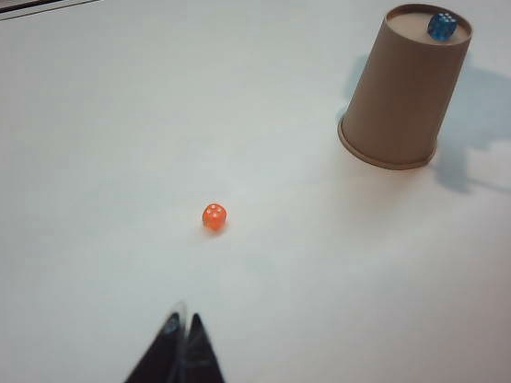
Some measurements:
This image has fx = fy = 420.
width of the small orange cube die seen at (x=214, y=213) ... 0.014 meters
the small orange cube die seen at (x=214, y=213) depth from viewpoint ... 0.258 meters
